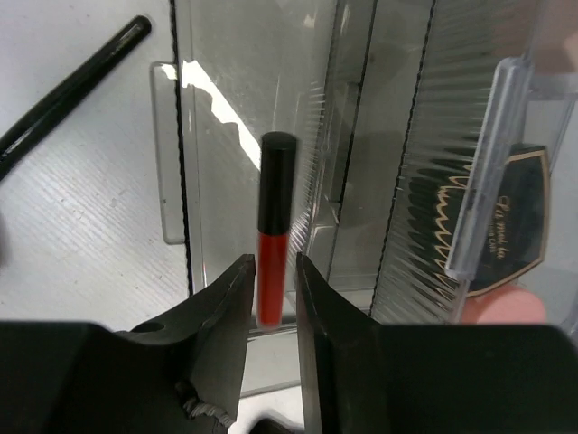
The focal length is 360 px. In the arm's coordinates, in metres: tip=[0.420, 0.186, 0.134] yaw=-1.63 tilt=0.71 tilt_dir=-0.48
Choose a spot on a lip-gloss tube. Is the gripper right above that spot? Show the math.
Lip-gloss tube: at (277, 145)
Going straight down, the gripper lands at: (274, 261)
Error right in the image ~ -0.004 m
Error up in the image ~ 0.049 m
Image right, in the arm's axes = (cos(yaw), sin(yaw)) = (cos(-1.63), sin(-1.63)) = (-0.059, -0.998)
Image up, in the arm's axes = (-sin(yaw), cos(yaw)) = (0.998, -0.059)
Move = error right * image right + error up * image up = -0.004 * (-0.059, -0.998) + 0.049 * (0.998, -0.059) = (0.049, 0.001) m
Target = tip + move = (0.420, 0.186) + (0.049, 0.001) = (0.469, 0.187) m
Length of the move = sqrt(0.049**2 + 0.001**2) = 0.049 m
Lined up (within 0.02 m)? 0.049 >= 0.02, so no
